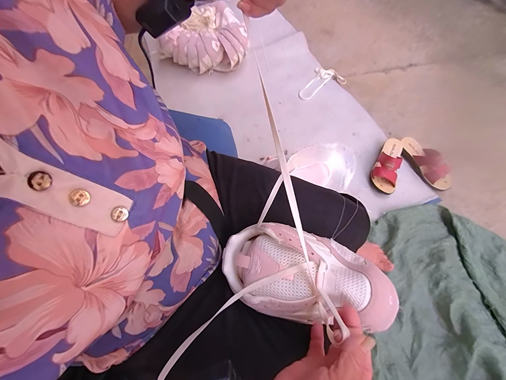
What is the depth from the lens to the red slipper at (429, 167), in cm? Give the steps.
Edge pixels: (403, 138), (450, 188)
True size parallel to the image plane ~ 25.2 cm
Size in pixels = sqrt((450 - 403)**2 + (188 - 138)**2) = 69 px
Focal length ~ 220 px
Depth = focal length * true size / size in pixels = 220 * 25.2 / 69 = 80.3 cm
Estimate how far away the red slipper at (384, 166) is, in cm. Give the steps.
Edge pixels: (393, 138), (380, 191)
True size parallel to the image plane ~ 20.0 cm
Size in pixels = sqrt((393 - 380)**2 + (191 - 138)**2) = 55 px
Depth = focal length * true size / size in pixels = 220 * 20.0 / 55 = 80.0 cm
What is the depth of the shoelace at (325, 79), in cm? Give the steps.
Edge pixels: (299, 97), (344, 78)
True size parallel to the image plane ~ 23.4 cm
Size in pixels = sqrt((344 - 299)**2 + (97 - 78)**2) = 49 px
Depth = focal length * true size / size in pixels = 220 * 23.4 / 49 = 105.1 cm
